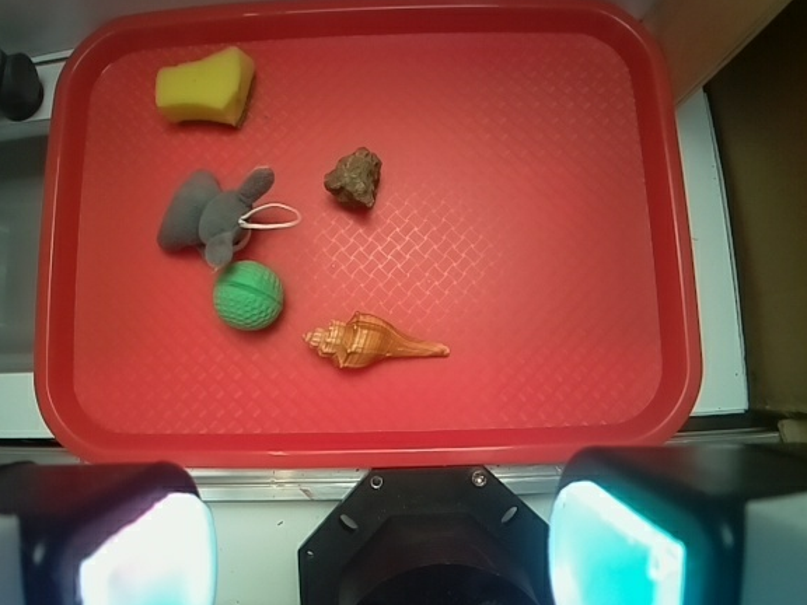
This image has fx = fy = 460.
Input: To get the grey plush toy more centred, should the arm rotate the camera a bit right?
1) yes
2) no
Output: 2
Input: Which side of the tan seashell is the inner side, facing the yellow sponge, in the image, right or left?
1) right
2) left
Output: 2
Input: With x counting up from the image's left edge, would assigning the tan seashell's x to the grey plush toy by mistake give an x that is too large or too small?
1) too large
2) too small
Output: 1
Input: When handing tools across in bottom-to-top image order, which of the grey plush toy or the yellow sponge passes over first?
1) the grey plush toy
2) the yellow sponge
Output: 1
